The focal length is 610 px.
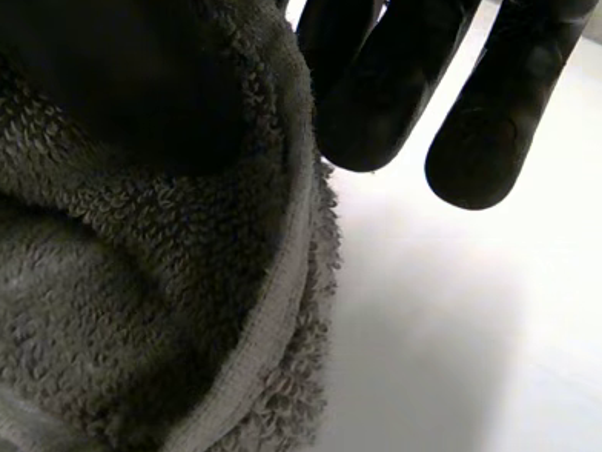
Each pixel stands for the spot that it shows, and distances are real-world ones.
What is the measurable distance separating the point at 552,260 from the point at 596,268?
1.11 inches

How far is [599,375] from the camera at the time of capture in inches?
11.97

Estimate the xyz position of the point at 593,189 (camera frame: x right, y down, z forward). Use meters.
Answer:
(0.194, -0.024, 0.407)

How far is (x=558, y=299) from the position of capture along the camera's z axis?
328 millimetres

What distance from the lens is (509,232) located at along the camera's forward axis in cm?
35.6

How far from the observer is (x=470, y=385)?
0.283 m

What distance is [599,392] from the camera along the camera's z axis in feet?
0.981

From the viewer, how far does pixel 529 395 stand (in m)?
0.287

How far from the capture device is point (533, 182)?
1.305 ft

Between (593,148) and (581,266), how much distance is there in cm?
13.6

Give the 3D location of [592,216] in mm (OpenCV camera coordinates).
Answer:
(183, -6, 385)

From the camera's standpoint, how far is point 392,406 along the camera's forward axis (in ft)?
0.881

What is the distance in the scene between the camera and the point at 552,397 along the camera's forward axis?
0.290 metres

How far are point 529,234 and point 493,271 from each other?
1.79 inches

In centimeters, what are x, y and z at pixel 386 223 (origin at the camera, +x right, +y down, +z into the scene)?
(4.7, -0.1, 33.7)

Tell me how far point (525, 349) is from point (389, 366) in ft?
0.242
